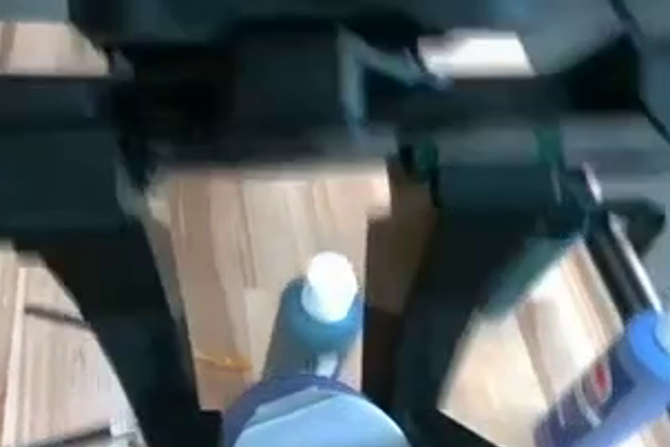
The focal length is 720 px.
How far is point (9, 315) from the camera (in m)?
0.540
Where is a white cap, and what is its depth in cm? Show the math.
Position in the image: (332, 282)
Edge pixels: (329, 253), (329, 321)
Span in the image = 321 − 253 = 68 px
True span ≈ 3.7 cm
Distance = focal length × true span ÷ span in the image = 720 × 3.7 ÷ 68 = 39.2 cm
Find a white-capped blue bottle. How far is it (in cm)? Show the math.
Position in the image: (651, 368)
Edge pixels: (605, 355), (662, 413)
Span in the image = √((662 − 605)² + (413 − 355)²) = 81 px
True span ≈ 4.8 cm
Distance = focal length × true span ÷ span in the image = 720 × 4.8 ÷ 81 = 42.7 cm
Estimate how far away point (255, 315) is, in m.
0.565
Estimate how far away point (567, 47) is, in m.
2.384
